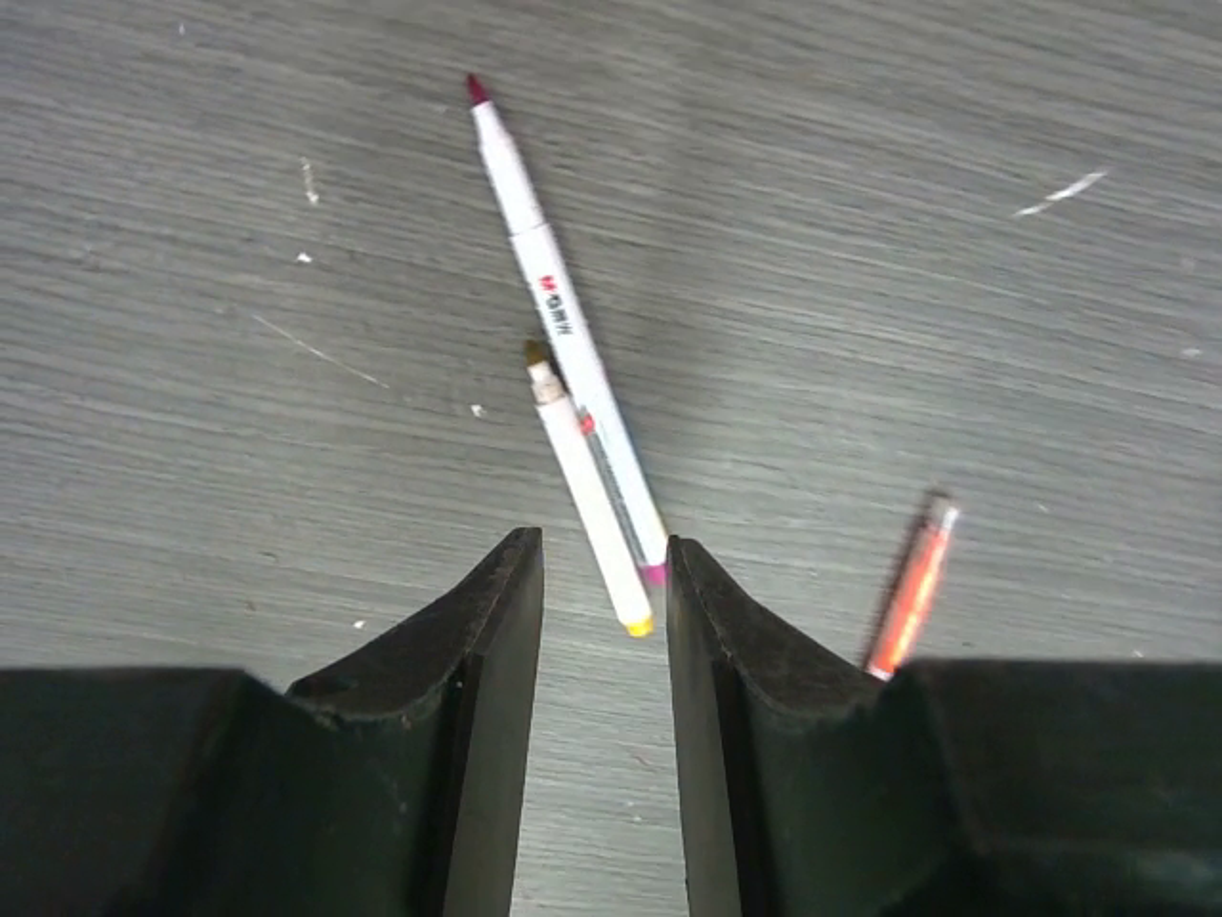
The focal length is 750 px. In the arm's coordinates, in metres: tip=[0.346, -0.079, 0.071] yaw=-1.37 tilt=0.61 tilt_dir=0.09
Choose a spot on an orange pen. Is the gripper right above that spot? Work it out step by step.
Orange pen: at (923, 568)
Spot straight below the gripper: (588, 474)
Gap right in the image ~ 0.096 m
Gap up in the image ~ -0.029 m
Image right, in the arm's axes = (cos(yaw), sin(yaw)) = (cos(-1.37), sin(-1.37)) = (0.199, -0.980)
Image up, in the arm's axes = (-sin(yaw), cos(yaw)) = (0.980, 0.199)
Move = gap right * image right + gap up * image up = 0.096 * (0.199, -0.980) + (-0.029) * (0.980, 0.199) = (-0.009, -0.100) m
Target = tip + move = (0.346, -0.079) + (-0.009, -0.100) = (0.337, -0.179) m
Distance to move = sqrt((-0.009)**2 + (-0.100)**2) = 0.100 m
Lined up (within 0.02 m)? 0.100 >= 0.02, so no
